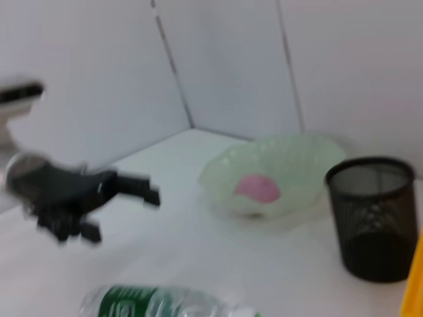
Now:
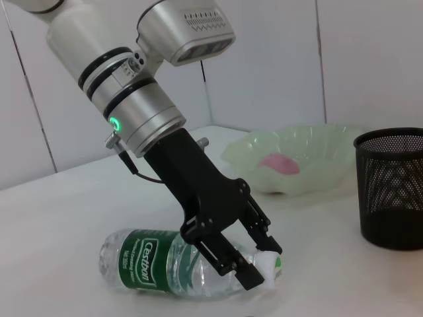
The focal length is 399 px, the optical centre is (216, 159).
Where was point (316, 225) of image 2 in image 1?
[296, 254]
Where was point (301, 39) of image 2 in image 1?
[270, 47]
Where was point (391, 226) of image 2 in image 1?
[368, 261]
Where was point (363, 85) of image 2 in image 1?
[335, 94]
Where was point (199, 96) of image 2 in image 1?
[174, 101]
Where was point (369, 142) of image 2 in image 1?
[342, 175]
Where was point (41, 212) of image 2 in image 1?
[22, 250]
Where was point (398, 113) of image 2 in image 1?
[372, 122]
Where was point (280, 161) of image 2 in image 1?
[257, 183]
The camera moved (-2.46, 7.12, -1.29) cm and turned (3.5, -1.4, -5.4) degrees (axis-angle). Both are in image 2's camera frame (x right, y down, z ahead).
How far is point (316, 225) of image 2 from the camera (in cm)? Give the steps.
In image 1: (296, 254)
Lens distortion: small
With the camera's turn undone = (296, 254) rotated by (-3.5, 1.4, 5.4) degrees = (297, 288)
Parallax in y = 288 - 225 = 63 px
Pixels from centre = 288 - 159 = 129 px
Depth = (focal length × move down - pixels from centre × move ahead) / parallax = (399 × 7.12 - 129 × (-1.29)) / 63 = (2840.88 - (-166.41)) / 63 = 3007.29 / 63 = 47.7 cm
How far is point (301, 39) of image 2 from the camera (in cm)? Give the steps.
In image 1: (270, 47)
Lens distortion: small
With the camera's turn undone = (270, 47) rotated by (-3.5, 1.4, 5.4) degrees = (288, 78)
Parallax in y = 78 - 39 = 39 px
Pixels from centre = 78 - 159 = -81 px
Depth = (focal length × move down - pixels from centre × move ahead) / parallax = (399 × 7.12 - (-81) × (-1.29)) / 39 = (2840.88 - 104.49) / 39 = 2736.39 / 39 = 70.2 cm
